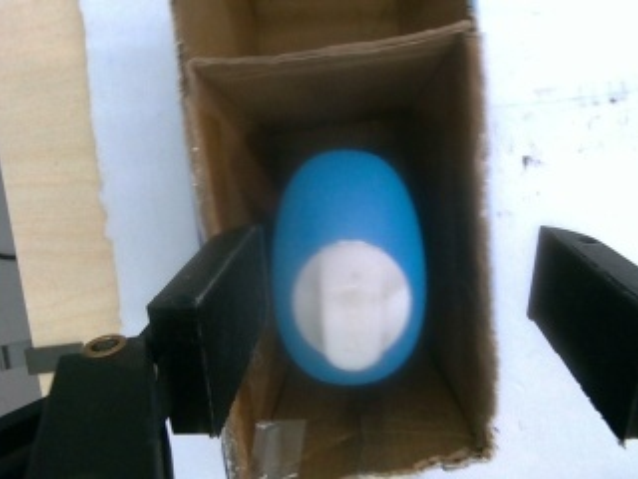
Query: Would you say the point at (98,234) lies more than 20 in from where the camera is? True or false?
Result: false
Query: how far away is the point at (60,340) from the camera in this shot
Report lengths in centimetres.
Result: about 35.3 cm
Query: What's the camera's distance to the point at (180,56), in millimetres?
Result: about 145 mm
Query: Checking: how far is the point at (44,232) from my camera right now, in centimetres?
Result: about 34.4 cm
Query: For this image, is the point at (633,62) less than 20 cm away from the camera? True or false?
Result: false
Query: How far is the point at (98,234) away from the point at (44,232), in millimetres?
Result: about 42 mm
